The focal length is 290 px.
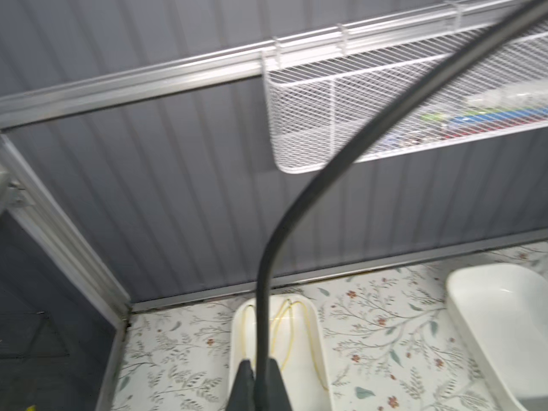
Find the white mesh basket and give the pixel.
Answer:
(334, 132)

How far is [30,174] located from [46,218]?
0.252 feet

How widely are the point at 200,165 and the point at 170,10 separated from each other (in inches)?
8.38

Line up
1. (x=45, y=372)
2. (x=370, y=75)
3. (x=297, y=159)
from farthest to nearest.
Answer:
(x=45, y=372), (x=297, y=159), (x=370, y=75)

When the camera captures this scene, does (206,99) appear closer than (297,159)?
No

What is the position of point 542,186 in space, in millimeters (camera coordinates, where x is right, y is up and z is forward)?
(546, 35, 626)

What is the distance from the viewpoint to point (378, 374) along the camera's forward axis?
509mm

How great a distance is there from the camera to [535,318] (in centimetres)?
54.1

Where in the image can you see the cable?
(293, 212)

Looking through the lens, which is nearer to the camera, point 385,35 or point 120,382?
point 385,35

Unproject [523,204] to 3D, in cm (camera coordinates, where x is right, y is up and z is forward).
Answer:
(53.2, 0.2, 65.4)

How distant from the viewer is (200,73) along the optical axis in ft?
1.267

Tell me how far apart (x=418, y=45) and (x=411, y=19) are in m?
0.032

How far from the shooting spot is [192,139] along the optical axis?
46.4cm

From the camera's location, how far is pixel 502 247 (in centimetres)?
67.8

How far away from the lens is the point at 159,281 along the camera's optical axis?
2.195ft

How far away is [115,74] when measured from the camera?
14.89 inches

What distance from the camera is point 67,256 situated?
21.07 inches

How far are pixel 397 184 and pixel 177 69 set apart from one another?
1.433 ft
